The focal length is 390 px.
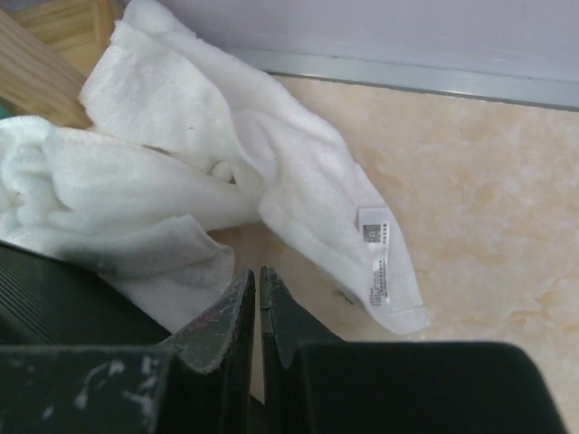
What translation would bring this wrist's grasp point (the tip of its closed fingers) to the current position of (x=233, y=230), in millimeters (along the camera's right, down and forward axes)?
(-38, -10, 198)

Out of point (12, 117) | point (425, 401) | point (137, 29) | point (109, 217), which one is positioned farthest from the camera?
point (12, 117)

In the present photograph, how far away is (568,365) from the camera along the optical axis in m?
0.312

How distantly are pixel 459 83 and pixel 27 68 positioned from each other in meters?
0.328

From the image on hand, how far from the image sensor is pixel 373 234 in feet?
1.038

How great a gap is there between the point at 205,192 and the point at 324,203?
91 mm

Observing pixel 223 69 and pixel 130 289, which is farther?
pixel 130 289

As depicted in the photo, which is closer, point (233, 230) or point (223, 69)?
point (223, 69)

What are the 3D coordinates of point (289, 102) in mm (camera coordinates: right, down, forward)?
(0, -88, 301)

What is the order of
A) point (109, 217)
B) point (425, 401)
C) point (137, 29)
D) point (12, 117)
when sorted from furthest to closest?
point (12, 117) > point (109, 217) > point (137, 29) > point (425, 401)

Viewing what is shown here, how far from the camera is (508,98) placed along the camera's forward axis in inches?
13.36

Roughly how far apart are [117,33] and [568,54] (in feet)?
1.047

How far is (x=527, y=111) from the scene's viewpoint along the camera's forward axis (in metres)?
0.338

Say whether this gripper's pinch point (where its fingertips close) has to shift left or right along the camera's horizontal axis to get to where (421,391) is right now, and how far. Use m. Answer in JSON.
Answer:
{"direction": "right", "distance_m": 0.023}

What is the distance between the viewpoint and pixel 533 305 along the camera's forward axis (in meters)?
0.319

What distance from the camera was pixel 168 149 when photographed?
294 mm

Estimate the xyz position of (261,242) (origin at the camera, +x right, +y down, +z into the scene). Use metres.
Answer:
(-0.025, 0.023, 0.345)

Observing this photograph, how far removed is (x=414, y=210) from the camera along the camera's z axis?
1.104ft

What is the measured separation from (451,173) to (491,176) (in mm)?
32

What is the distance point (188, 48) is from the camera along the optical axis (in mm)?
282

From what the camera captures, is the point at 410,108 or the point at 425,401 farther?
the point at 410,108

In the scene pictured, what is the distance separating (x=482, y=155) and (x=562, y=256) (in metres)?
0.102

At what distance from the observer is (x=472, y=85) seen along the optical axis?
0.343 meters

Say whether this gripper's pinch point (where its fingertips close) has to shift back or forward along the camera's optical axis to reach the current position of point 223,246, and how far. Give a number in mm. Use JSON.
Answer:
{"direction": "forward", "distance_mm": 160}

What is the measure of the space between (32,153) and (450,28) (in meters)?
0.349

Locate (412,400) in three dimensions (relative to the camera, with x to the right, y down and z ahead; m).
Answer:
(0.010, 0.015, 0.032)

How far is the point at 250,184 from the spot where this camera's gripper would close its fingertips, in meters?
0.169
